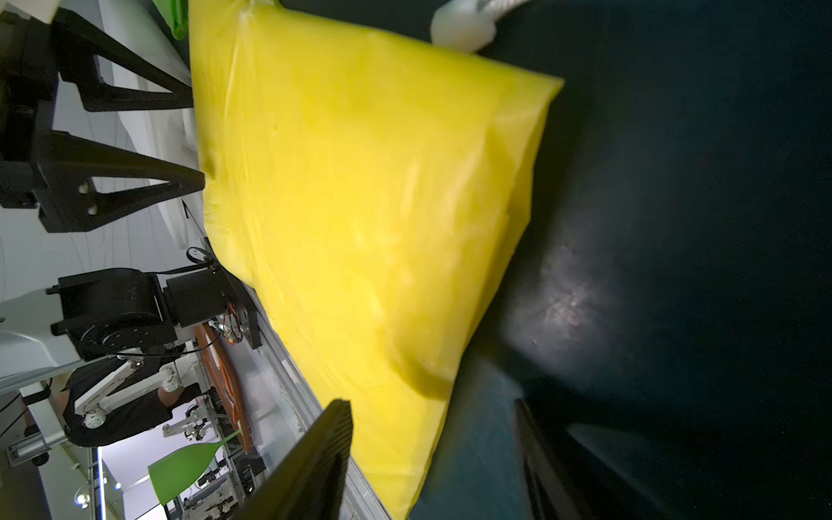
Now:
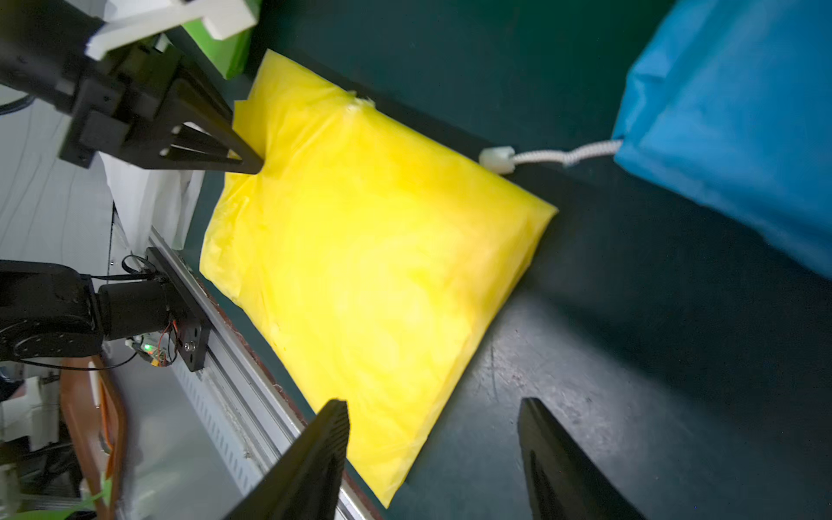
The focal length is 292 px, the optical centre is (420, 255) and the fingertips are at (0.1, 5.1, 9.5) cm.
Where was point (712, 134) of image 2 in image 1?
out of view
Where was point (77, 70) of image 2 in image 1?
out of view
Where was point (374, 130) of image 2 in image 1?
[268, 39]
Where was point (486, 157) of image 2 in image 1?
[441, 22]
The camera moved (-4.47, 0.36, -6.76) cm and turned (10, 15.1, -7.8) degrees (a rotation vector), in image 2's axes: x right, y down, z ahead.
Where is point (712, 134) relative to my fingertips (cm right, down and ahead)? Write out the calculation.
Same point in image 1: out of view, so can't triangulate
Depth by eye ≈ 9.8 cm
Right of the camera ≈ 9.8 cm
Down from the camera ≈ -3.8 cm
Offset = (right, down, depth) - fingertips = (9.8, -3.8, 9.8) - (0.1, 5.1, 9.5) = (9.7, -8.9, 0.3) cm
Between the fingers? no
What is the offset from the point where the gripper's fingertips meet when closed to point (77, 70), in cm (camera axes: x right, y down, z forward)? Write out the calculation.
Same point in image 1: out of view, so can't triangulate
Depth by eye ≈ 16.3 cm
Right of the camera ≈ -19.2 cm
Down from the camera ≈ -9.6 cm
Offset = (right, down, depth) - fingertips = (-19.2, -9.6, 16.3) - (0.1, 5.1, 9.5) = (-19.3, -14.7, 6.8) cm
Between the fingers? no
